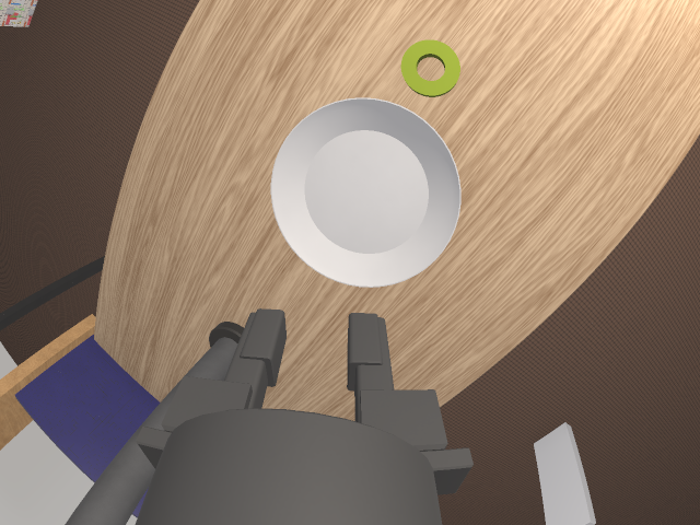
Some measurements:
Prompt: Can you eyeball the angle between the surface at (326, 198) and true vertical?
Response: 90°

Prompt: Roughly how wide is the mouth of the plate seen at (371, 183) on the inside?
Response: 226 millimetres

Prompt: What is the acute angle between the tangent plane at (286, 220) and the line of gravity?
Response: 57°

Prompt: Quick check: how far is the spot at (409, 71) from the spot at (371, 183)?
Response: 140 millimetres

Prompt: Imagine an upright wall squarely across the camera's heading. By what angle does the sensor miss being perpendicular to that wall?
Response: 26°

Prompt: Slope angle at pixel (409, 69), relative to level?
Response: 0°

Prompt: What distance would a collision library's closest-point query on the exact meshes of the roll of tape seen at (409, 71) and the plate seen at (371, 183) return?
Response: 25 millimetres

